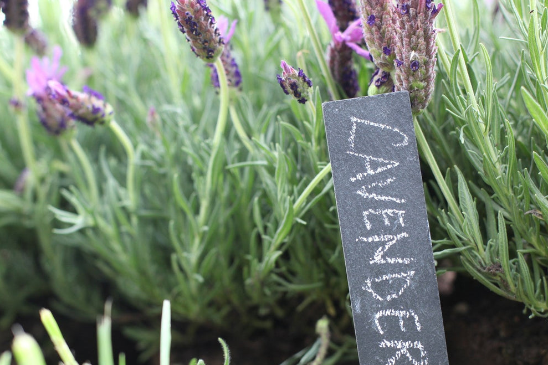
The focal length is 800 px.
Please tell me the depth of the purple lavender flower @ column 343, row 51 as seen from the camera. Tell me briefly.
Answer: Somewhere near 25.1 cm.
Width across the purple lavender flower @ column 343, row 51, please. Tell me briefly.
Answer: 1.1 cm or so.
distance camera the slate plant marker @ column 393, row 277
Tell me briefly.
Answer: Around 23.2 cm.
